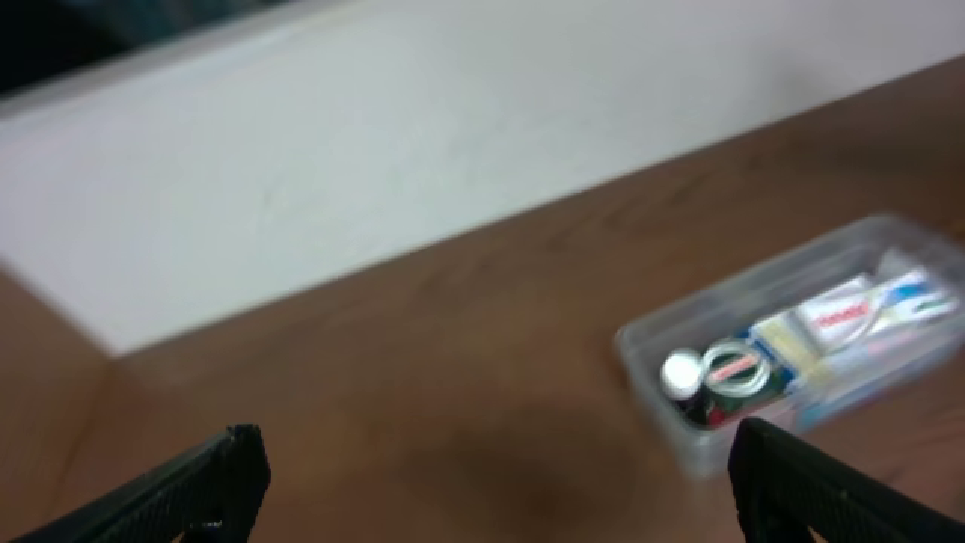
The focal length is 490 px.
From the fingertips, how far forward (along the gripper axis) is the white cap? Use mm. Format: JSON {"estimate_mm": 256}
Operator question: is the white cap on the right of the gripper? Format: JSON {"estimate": true}
